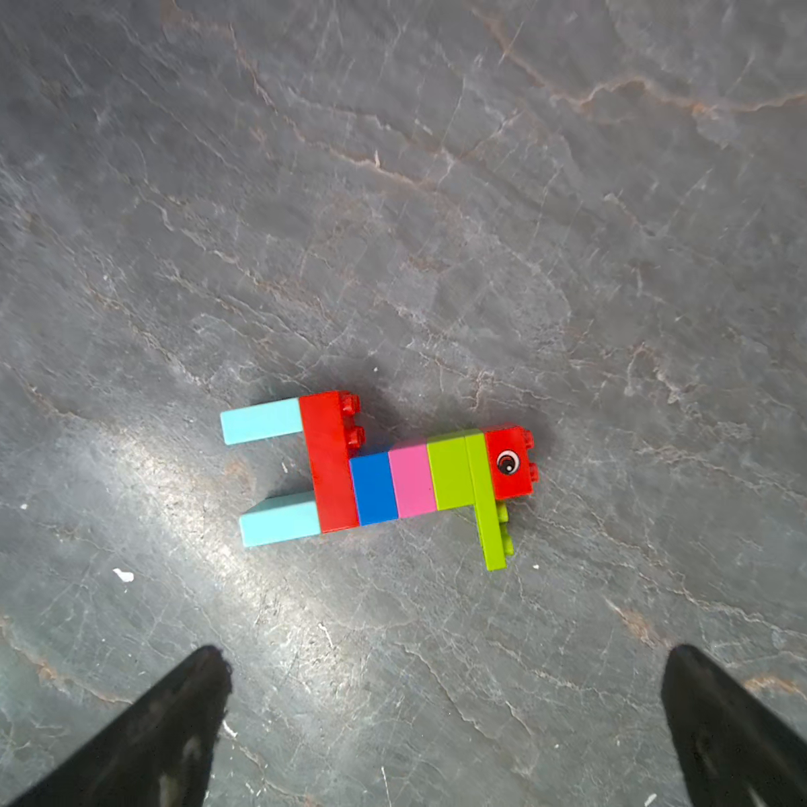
how far from the giraffe near <382, 475> are the gripper tips right now

13.3 centimetres

